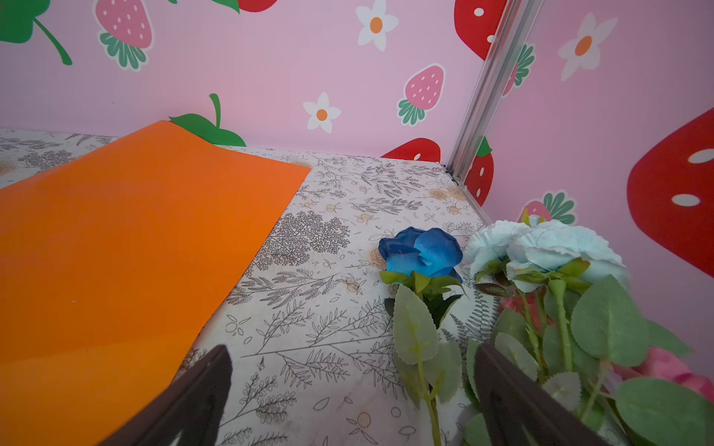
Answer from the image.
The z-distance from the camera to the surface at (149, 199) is 28.7 cm.
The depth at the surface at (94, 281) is 20.6 cm.
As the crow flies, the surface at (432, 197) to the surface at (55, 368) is 40.2 cm.
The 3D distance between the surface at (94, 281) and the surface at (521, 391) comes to 29.4 cm.
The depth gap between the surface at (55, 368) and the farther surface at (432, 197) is 22.4 cm.
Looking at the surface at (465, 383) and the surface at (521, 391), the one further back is the surface at (465, 383).
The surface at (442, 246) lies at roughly 21.3 cm from the camera.
